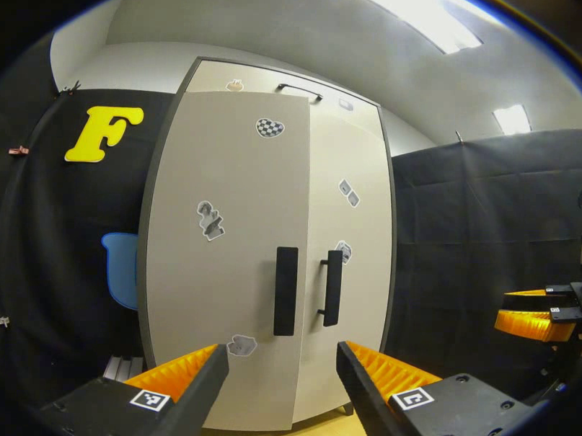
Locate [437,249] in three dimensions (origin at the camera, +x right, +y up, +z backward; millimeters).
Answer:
(773, -170, -1031)

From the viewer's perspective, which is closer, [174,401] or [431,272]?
[174,401]

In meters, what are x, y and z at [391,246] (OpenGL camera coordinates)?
(0.234, -0.070, -0.497)

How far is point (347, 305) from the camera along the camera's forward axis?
16.17 inches

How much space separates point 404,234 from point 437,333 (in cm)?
65.4

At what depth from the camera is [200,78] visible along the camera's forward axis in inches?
16.14

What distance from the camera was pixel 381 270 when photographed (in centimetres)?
47.0

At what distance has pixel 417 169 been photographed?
1240mm

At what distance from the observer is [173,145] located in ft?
0.91

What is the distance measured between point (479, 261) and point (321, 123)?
1.04 meters

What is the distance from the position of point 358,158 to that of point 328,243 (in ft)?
0.81

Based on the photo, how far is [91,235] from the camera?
0.58 metres

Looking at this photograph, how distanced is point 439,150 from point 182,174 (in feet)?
4.67

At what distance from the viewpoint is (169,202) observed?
0.26 metres

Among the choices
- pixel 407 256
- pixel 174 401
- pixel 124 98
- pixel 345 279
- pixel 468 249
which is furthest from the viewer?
pixel 407 256

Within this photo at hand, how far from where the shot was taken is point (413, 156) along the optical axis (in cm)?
127.8

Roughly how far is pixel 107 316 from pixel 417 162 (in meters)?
1.78

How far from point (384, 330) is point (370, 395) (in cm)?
46.9

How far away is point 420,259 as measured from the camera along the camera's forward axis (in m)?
1.09

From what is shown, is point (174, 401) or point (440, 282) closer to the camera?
point (174, 401)

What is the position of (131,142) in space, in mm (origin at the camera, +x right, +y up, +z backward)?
(-623, 361, -715)

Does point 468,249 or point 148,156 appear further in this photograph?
point 468,249

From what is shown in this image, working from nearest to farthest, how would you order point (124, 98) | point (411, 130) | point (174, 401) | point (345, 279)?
point (174, 401), point (345, 279), point (124, 98), point (411, 130)
